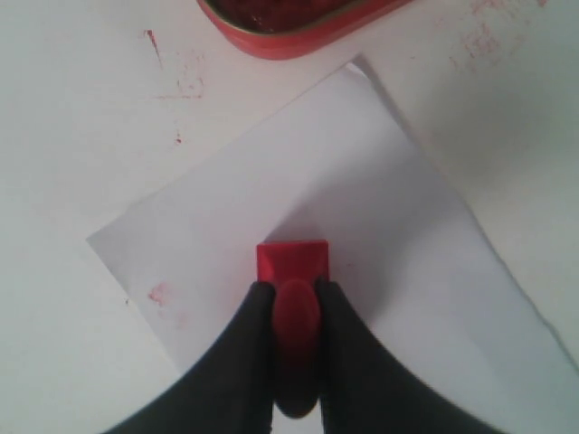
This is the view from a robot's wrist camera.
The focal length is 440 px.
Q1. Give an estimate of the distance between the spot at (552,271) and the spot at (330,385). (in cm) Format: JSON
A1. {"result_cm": 8.5}

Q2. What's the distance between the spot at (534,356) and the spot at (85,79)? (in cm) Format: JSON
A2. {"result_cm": 16.0}

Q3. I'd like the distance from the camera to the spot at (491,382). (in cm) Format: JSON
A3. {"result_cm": 13.3}

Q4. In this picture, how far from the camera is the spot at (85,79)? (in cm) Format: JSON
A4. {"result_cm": 14.0}

